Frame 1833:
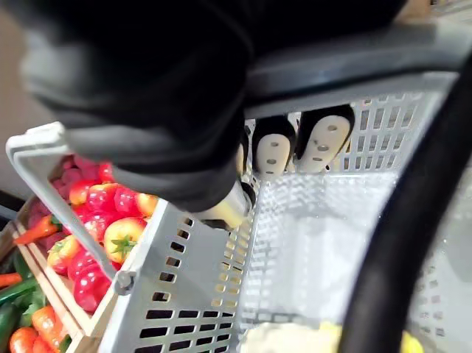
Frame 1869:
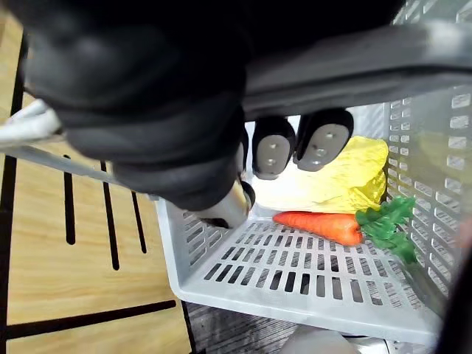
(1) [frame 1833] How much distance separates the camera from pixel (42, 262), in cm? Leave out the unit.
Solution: 51.1
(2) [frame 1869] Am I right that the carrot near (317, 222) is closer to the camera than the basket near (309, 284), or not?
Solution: nope
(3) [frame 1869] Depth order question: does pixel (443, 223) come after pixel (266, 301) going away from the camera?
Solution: nope
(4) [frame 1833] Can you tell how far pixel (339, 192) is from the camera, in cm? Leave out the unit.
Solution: 32.7
